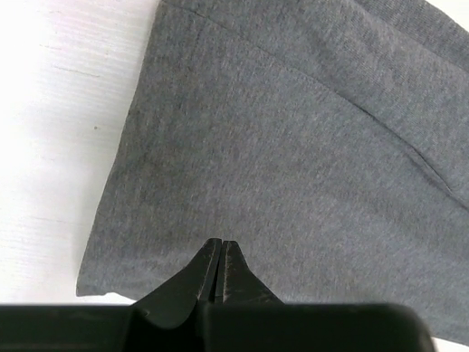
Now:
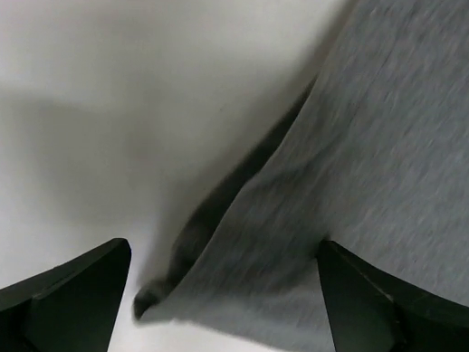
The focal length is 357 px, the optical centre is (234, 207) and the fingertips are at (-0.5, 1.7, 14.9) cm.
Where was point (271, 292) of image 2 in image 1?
[154, 253]
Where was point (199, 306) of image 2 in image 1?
[107, 267]
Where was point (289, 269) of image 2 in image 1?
[159, 234]
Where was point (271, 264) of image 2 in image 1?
[145, 229]
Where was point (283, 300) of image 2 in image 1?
[168, 259]
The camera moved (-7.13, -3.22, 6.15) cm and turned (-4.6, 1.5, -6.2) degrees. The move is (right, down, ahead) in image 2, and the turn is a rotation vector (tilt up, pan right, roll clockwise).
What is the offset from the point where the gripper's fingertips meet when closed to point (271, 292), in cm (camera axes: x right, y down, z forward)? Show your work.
Same point in image 1: (154, 253)
Lens distortion: small
Without the rotation = (154, 253) rotated by (4.6, -1.5, 6.2) degrees = (142, 215)
Parallax in x = 142 - 271 = -129 px
Pixels from centre = 142 - 234 = -92 px
Depth = (focal length * move right - pixels from centre * move ahead) / parallax = (357 * (-7.13) - (-92) * 6.15) / (-129) = (-2545.41 - (-565.8)) / (-129) = -1979.61 / (-129) = 15.3 cm
Right of the camera = (x - centre x) * depth / focal length = (271 - 234) * 15.3 / 357 = 1.6 cm
Down from the camera = (y - centre y) * depth / focal length = (292 - 207) * 15.3 / 357 = 3.6 cm
From the fingertips = (right, down, depth) - fingertips = (1.6, 3.6, 15.3) - (-0.5, 1.7, 14.9) = (2.1, 1.9, 0.4) cm
Between the fingers? maybe
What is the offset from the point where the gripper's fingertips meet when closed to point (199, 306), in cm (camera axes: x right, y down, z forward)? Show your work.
Same point in image 1: (107, 267)
Lens distortion: small
Without the rotation = (107, 267) rotated by (4.6, -1.5, 6.2) degrees = (93, 224)
Parallax in x = 93 - 199 = -106 px
Pixels from centre = 93 - 234 = -141 px
Depth = (focal length * move right - pixels from centre * move ahead) / parallax = (357 * (-7.13) - (-141) * 6.15) / (-106) = (-2545.41 - (-867.15)) / (-106) = -1678.26 / (-106) = 15.8 cm
Right of the camera = (x - centre x) * depth / focal length = (199 - 234) * 15.8 / 357 = -1.5 cm
Down from the camera = (y - centre y) * depth / focal length = (306 - 207) * 15.8 / 357 = 4.4 cm
From the fingertips = (right, down, depth) - fingertips = (-1.5, 4.4, 15.8) - (-0.5, 1.7, 14.9) = (-1.0, 2.7, 0.9) cm
Between the fingers? no
